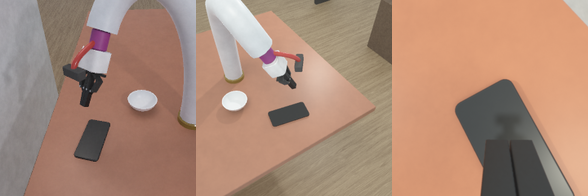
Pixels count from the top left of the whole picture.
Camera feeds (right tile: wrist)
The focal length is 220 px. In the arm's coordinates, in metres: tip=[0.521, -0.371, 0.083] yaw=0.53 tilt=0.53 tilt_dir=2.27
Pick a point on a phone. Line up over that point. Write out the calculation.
Phone: at (508, 123)
Spot straight below the gripper: (508, 133)
Gap right in the picture ≈ 0.001 m
Gap up in the picture ≈ 0.011 m
Picture right, in the arm's axes = (cos(yaw), sin(yaw)) = (cos(0.53), sin(0.53)) = (0.863, 0.506)
Picture up, in the arm's axes = (-sin(yaw), cos(yaw)) = (-0.506, 0.863)
Move = gap right × picture right + gap up × picture up = 0.001 × (0.863, 0.506) + 0.011 × (-0.506, 0.863) = (-0.005, 0.010) m
Target = tip + move = (0.521, -0.371) + (-0.005, 0.010) = (0.516, -0.361) m
Distance to move = √((-0.005)² + 0.010²) = 0.011 m
Lined up already (within 0.02 m)? 0.011 < 0.02, so yes
